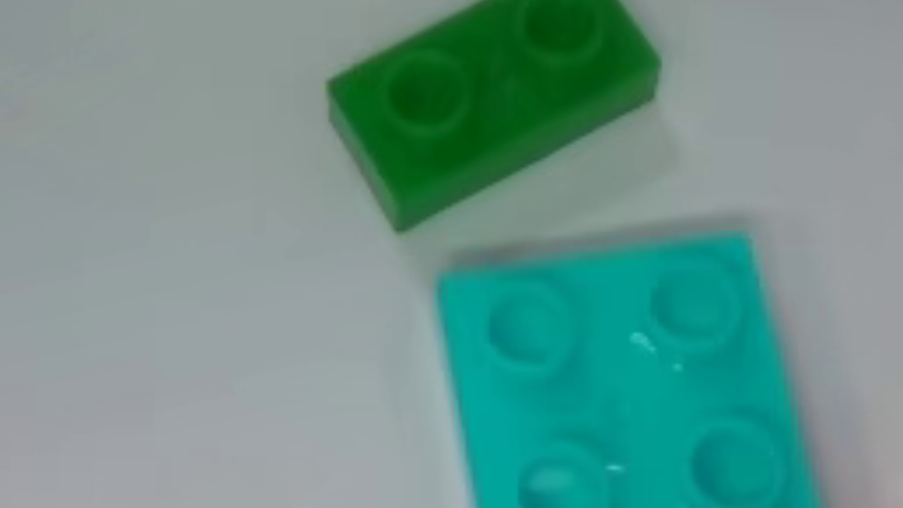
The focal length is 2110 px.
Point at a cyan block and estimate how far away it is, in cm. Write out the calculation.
Pixel: (617, 373)
Edge pixels: (463, 443), (788, 391)
Apparent size = √((788 - 463)² + (443 - 391)²) = 329 px
Real size ≈ 3.1 cm
Distance = focal length × real size / apparent size = 2110 × 3.1 / 329 = 19.9 cm
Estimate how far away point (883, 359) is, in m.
0.21
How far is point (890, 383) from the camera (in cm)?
20.8
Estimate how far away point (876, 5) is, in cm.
22.5
